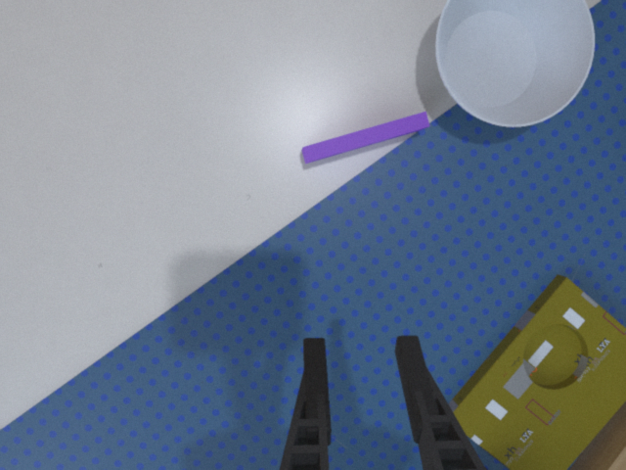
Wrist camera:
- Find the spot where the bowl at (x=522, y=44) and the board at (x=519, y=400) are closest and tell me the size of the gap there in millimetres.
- 96 mm
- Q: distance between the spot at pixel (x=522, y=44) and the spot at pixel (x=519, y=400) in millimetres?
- 206 mm
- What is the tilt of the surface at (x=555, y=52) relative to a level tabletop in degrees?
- 63 degrees
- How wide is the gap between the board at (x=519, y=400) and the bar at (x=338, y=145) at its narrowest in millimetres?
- 121 mm
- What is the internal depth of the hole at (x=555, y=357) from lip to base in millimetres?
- 7 mm
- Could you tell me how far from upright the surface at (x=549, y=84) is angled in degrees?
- 27 degrees
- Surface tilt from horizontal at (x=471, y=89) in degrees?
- 0 degrees
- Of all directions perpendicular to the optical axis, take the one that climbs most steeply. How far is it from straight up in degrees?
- 83 degrees
